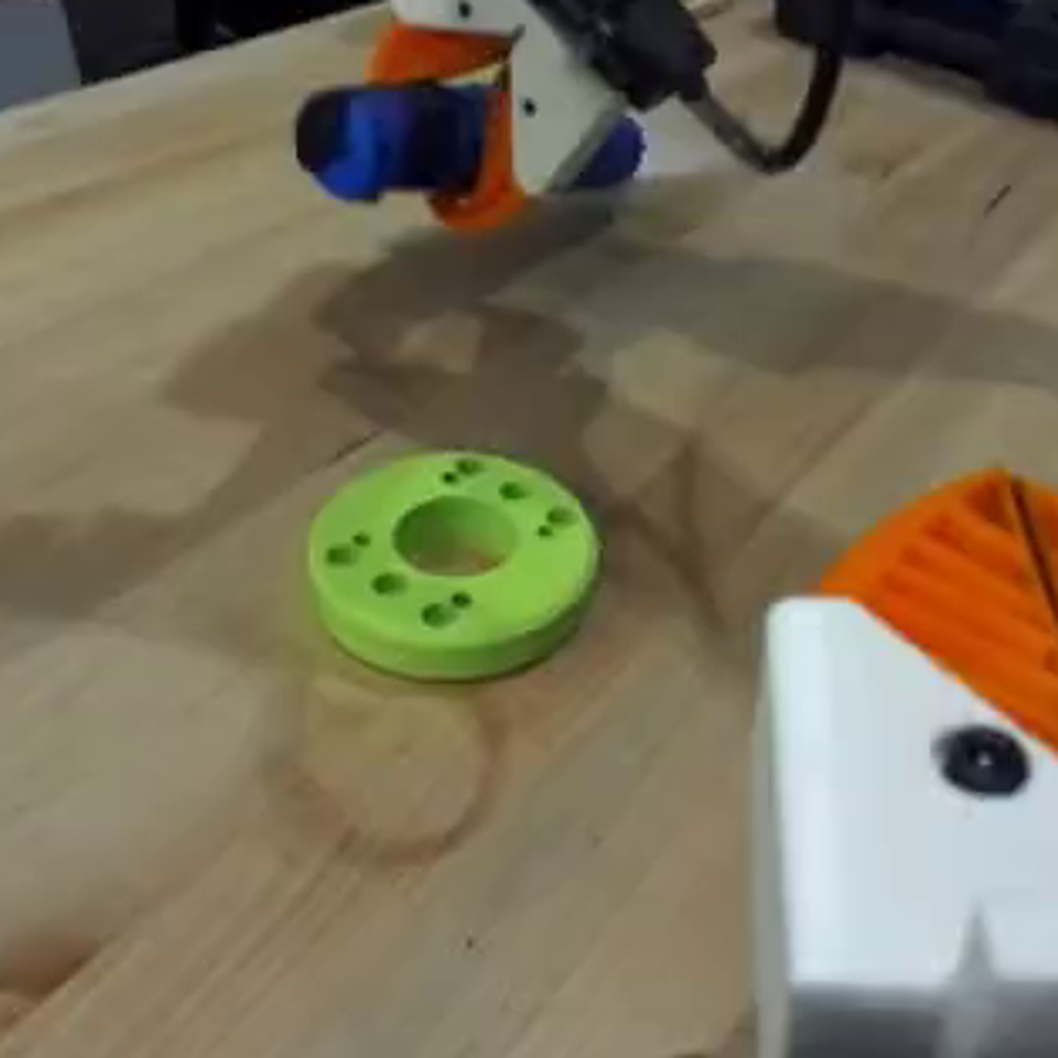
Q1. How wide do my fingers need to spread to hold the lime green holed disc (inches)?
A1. That'd be about 3.4 in.

